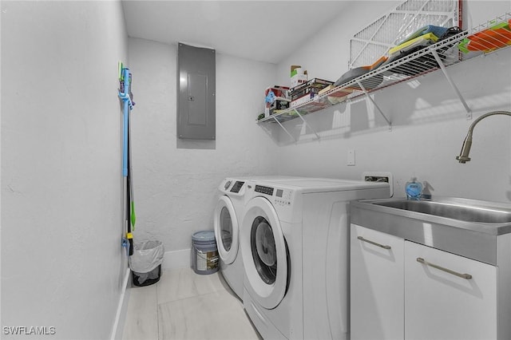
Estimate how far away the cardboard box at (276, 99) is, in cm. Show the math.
Edge pixels: (273, 85), (273, 113)
Actual size ≈ 31.1 cm
Apparent size = 113 - 85 = 28 px
Focal length ≈ 240 px
Distance = focal length * actual size / apparent size = 240 * 31.1 / 28 = 266.6 cm
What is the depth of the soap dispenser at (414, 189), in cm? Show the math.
Edge pixels: (414, 177), (414, 200)
Actual size ≈ 13.8 cm
Apparent size = 200 - 177 = 23 px
Distance = focal length * actual size / apparent size = 240 * 13.8 / 23 = 144.0 cm
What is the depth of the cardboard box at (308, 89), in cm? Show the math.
Edge pixels: (289, 97), (333, 81)
Actual size ≈ 39.9 cm
Apparent size = sqrt((333 - 289)^2 + (97 - 81)^2) = 47 px
Distance = focal length * actual size / apparent size = 240 * 39.9 / 47 = 203.7 cm
